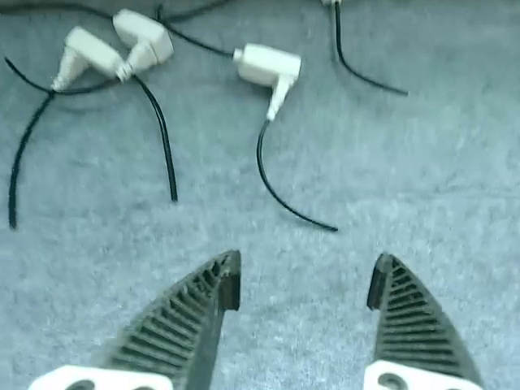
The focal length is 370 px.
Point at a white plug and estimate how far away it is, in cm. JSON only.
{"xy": [268, 67], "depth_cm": 30.8}
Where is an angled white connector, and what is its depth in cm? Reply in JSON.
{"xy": [85, 50], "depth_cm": 31.4}
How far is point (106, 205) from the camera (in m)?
0.31
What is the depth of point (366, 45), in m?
0.34
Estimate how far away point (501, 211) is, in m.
0.30
